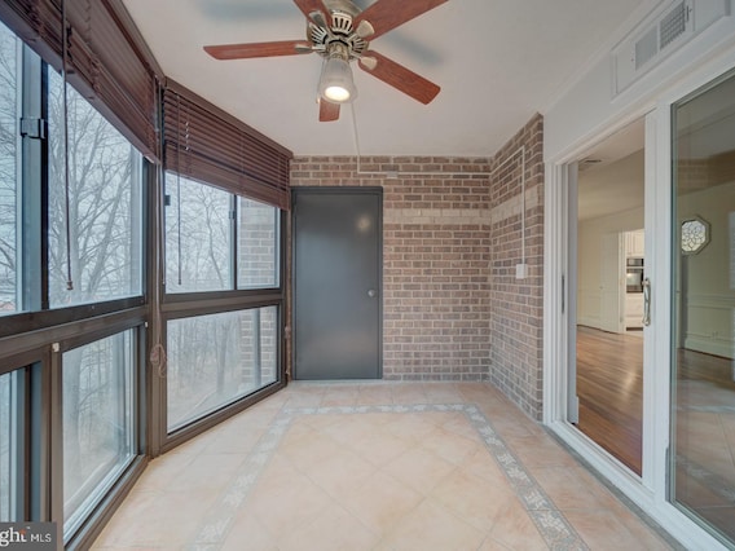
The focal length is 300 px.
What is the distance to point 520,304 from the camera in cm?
256

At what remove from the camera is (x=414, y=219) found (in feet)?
10.6

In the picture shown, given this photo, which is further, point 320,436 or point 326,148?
point 326,148

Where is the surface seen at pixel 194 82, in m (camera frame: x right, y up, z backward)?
(-1.16, 1.31, -2.08)

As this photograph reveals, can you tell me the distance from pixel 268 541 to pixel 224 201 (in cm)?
229

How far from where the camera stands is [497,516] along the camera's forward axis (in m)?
1.40

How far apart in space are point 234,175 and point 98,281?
4.20ft

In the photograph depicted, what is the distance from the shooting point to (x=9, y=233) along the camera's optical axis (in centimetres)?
113

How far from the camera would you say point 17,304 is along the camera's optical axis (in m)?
1.14

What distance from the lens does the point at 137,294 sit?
6.21 ft

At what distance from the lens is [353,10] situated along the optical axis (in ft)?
4.28

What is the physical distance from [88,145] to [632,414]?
3.99m

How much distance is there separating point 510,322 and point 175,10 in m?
3.18

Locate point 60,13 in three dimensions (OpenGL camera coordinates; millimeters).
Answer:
(-1149, 986, -1177)

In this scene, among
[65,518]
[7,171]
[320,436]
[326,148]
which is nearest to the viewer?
[7,171]

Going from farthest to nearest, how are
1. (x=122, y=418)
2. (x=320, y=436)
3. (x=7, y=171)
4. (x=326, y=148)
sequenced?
(x=326, y=148)
(x=320, y=436)
(x=122, y=418)
(x=7, y=171)

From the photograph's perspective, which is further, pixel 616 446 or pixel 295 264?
pixel 295 264

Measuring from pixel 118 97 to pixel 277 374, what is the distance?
2.49m

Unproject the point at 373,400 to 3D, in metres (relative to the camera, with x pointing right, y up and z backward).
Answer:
(0.07, -1.16, -2.76)

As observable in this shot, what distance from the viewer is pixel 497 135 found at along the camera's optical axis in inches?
107

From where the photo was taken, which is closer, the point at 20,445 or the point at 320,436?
the point at 20,445

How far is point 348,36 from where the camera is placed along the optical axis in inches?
51.8

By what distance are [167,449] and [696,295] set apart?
313cm
